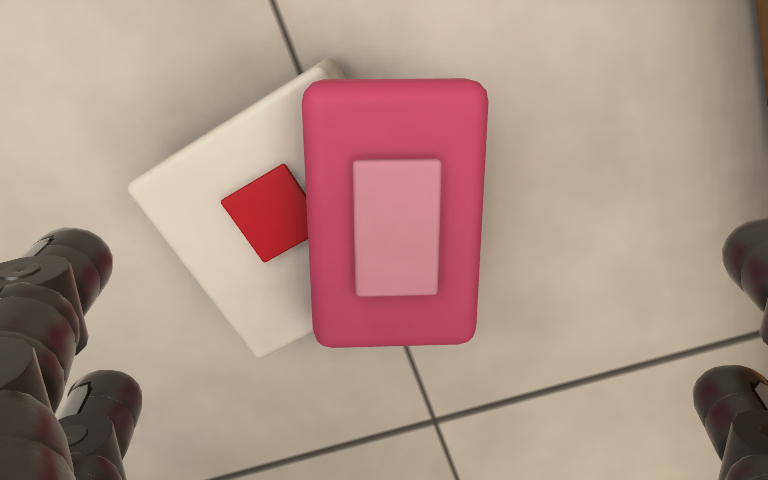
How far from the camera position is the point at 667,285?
0.31 meters

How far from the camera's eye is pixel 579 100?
0.912 ft

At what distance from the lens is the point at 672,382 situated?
0.34 metres

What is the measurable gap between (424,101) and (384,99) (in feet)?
0.05

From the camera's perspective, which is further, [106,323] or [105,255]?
[106,323]

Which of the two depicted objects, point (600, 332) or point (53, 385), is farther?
point (600, 332)

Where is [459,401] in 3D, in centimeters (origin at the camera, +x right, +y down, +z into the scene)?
(4.4, 9.5, 34.2)

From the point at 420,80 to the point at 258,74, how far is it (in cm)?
9.7

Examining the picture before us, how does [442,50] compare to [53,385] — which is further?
[442,50]

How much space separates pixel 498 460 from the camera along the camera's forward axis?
35.8 cm

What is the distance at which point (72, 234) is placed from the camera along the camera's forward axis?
123mm

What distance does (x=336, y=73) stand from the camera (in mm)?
252

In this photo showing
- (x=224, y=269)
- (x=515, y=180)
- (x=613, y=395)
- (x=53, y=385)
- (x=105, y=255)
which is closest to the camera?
(x=53, y=385)

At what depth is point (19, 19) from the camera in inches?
10.60

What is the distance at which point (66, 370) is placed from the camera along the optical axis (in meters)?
0.09

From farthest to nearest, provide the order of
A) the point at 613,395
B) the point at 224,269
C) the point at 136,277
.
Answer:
the point at 613,395
the point at 136,277
the point at 224,269

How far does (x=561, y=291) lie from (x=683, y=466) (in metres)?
0.15

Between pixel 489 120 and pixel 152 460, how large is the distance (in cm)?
28.7

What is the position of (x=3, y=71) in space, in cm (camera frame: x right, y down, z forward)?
(-18.1, -8.0, 27.8)

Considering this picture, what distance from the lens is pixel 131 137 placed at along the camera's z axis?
288mm

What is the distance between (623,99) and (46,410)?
0.27 m

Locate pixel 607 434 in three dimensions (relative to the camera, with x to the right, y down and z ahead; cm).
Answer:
(13.4, 11.6, 34.9)

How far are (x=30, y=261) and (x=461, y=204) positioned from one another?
0.15m
